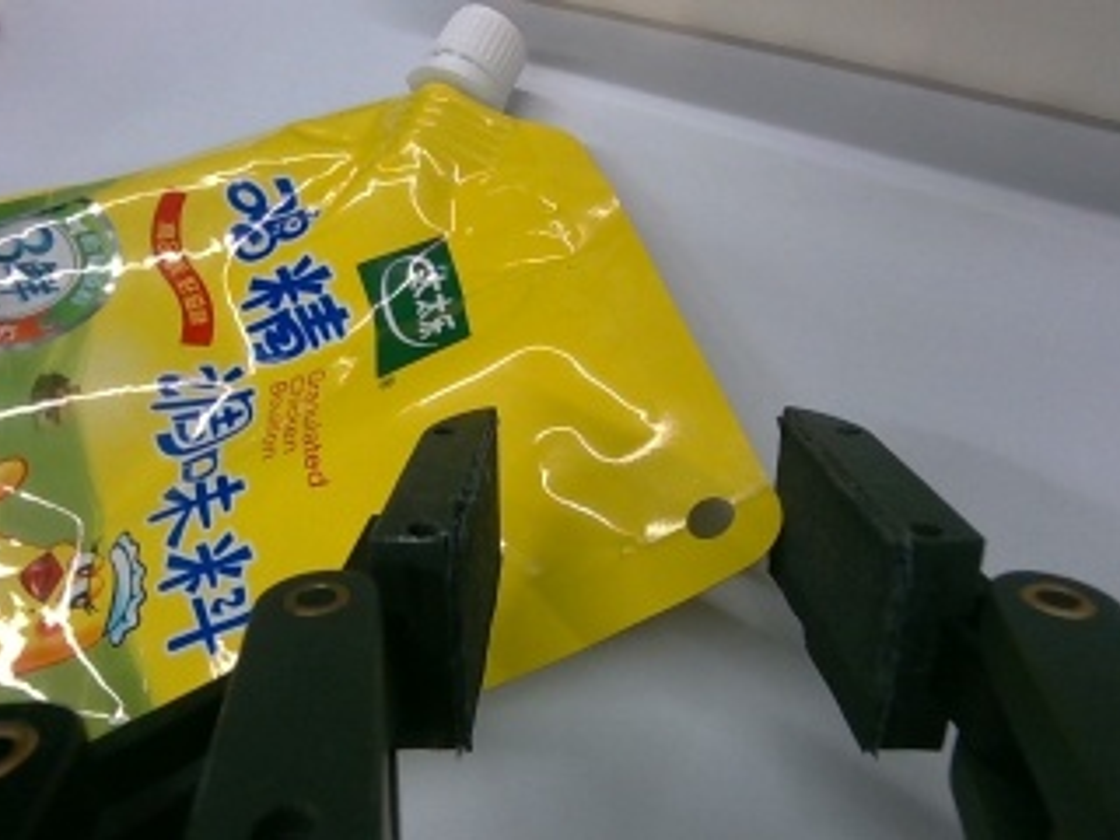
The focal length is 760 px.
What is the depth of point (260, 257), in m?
0.160
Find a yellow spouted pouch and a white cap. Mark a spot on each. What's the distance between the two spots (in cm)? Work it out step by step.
Yellow spouted pouch: pixel (155, 355), depth ~ 15.2 cm
White cap: pixel (477, 57), depth ~ 16.7 cm
Offset across the image ~ 9.2 cm
Depth offset = 16.7 - 15.2 = 1.5 cm
Distance = sqrt(offset across the image**2 + depth offset**2) = sqrt(9.2**2 + 1.5**2) = 9.3 cm
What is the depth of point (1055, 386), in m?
0.124
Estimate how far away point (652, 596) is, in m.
0.112
